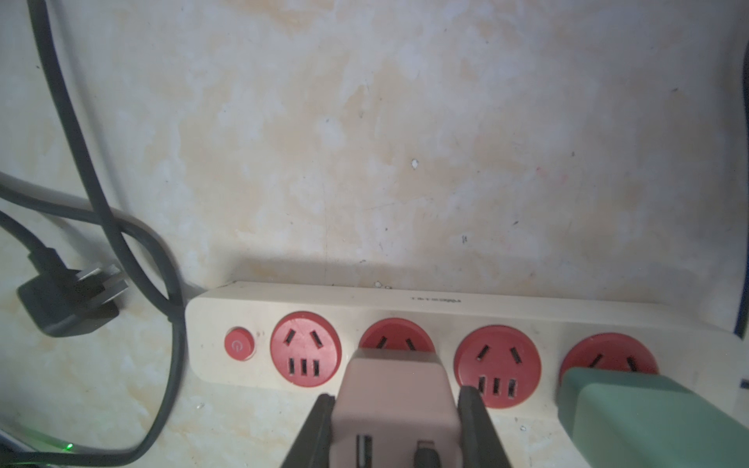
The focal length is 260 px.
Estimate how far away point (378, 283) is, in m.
0.15
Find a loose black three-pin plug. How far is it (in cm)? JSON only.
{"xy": [65, 300], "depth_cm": 14.6}
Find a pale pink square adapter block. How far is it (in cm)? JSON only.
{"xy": [394, 380], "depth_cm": 9.2}
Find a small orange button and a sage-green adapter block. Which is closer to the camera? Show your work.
Small orange button: at (239, 344), depth: about 12.9 cm
Sage-green adapter block: at (632, 409), depth: about 8.8 cm
Depths: 8.8 < 12.9
Closer: sage-green adapter block
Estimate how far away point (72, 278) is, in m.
0.15
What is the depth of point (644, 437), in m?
0.08
